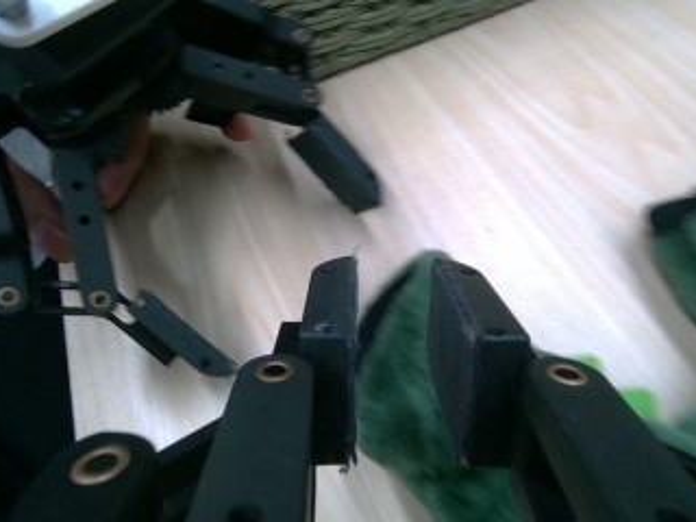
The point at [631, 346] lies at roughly one hundred fifty-seven millimetres from the camera.
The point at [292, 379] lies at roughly sixty-five millimetres from the camera.
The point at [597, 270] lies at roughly one hundred seventy-three millimetres from the camera.
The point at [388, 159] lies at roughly two hundred fourteen millimetres from the camera.
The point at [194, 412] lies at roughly one hundred sixty-five millimetres from the camera.
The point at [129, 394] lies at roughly one hundred seventy-two millimetres from the camera.
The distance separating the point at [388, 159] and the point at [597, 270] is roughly ninety-seven millimetres.
